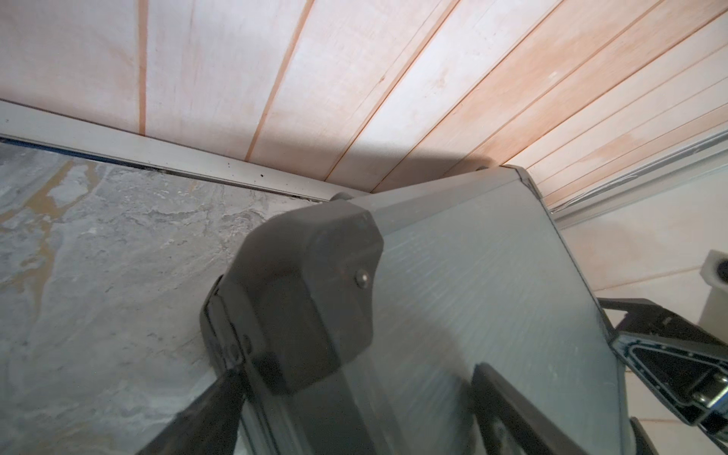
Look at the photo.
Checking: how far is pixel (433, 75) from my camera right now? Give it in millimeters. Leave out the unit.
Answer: 186
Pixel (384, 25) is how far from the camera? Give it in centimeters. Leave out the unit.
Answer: 14.9
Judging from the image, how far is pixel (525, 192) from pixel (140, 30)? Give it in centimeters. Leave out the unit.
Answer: 32.5
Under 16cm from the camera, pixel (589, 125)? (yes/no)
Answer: No.
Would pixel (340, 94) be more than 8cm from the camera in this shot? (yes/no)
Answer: Yes.
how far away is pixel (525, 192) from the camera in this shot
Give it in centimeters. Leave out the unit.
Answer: 27.1
